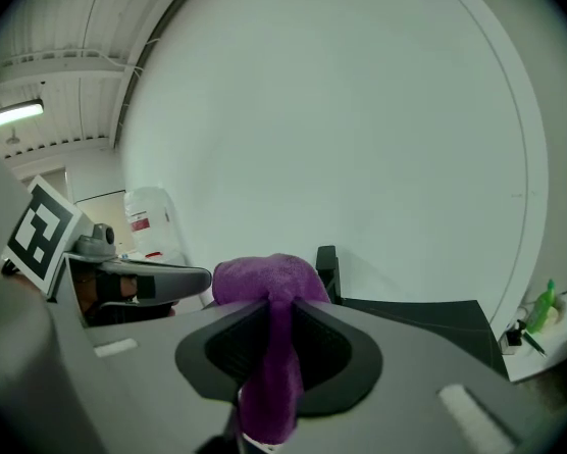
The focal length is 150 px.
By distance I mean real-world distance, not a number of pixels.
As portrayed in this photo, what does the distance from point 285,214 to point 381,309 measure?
38.6 centimetres

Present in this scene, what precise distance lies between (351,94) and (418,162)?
0.21 metres

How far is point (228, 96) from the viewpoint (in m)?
0.42

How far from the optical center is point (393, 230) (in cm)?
30.8

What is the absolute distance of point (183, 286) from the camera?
0.445 feet

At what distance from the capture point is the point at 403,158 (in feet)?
0.84

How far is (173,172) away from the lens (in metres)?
0.74

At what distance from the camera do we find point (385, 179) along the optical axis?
11.35 inches

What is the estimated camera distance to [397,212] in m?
0.29

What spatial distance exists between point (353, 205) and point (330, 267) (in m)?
0.16

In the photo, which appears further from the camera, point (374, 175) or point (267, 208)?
point (267, 208)

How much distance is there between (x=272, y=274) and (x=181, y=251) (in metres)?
1.10

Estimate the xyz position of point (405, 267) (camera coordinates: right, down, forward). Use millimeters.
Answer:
(298, 102, 311)

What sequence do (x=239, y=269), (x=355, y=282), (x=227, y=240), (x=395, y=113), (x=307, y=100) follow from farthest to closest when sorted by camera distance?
(x=227, y=240)
(x=355, y=282)
(x=307, y=100)
(x=395, y=113)
(x=239, y=269)

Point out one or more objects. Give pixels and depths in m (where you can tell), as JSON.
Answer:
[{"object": "faucet", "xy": [326, 266], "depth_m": 0.301}, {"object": "purple cloth", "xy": [270, 316]}]

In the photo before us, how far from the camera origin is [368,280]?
1.208ft

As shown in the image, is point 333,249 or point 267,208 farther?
point 267,208

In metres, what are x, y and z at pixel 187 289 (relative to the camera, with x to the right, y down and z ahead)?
(-0.100, 0.064, 0.139)
